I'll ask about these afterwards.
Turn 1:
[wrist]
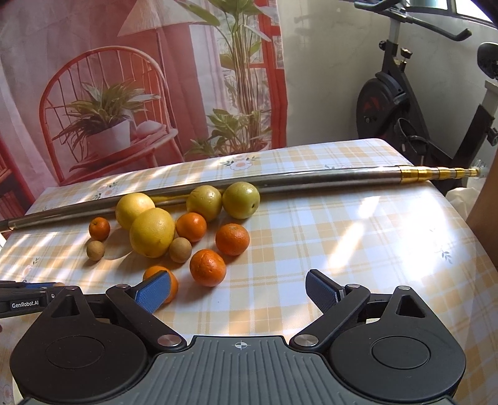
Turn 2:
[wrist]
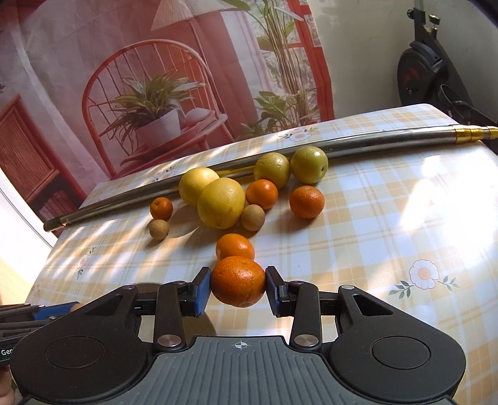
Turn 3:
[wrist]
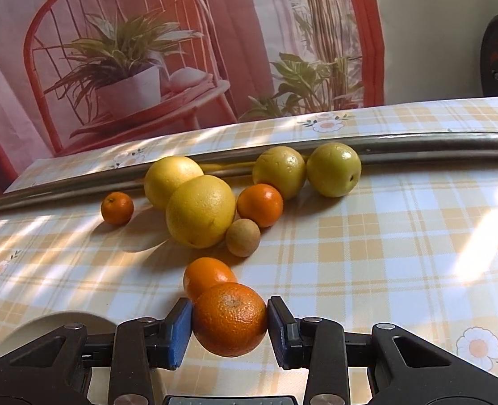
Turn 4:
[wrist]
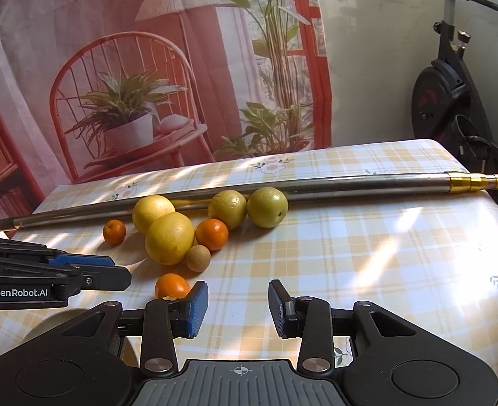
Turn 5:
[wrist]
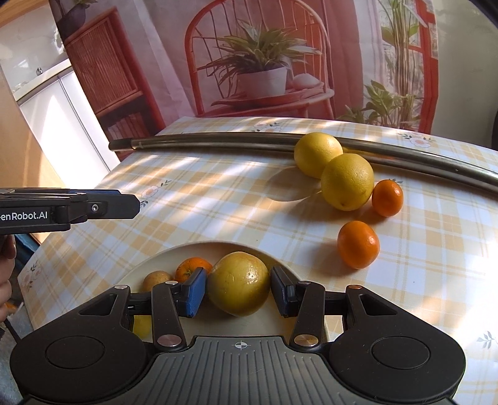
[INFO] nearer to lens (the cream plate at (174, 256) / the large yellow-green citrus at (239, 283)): large yellow-green citrus
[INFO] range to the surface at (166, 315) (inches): 2.7
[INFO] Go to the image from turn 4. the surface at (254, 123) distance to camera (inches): 33.1
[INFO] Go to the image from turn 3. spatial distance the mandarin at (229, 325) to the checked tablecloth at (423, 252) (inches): 6.5
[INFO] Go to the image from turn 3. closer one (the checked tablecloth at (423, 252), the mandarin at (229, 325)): mandarin
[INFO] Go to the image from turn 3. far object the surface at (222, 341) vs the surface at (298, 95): surface at (298, 95)
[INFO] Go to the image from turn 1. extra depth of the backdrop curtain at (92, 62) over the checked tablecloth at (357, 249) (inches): 7.8
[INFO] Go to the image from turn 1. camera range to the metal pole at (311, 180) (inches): 12.1
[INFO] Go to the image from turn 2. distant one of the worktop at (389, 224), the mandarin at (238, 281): worktop
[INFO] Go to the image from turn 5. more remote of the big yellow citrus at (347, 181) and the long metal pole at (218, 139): long metal pole
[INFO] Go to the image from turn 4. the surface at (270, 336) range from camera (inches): 8.1
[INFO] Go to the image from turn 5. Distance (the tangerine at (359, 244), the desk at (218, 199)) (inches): 6.9
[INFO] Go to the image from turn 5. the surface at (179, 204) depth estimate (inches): 11.8
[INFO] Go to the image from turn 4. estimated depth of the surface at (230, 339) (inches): 8.3
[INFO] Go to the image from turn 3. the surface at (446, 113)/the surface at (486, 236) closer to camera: surface at (486, 236)
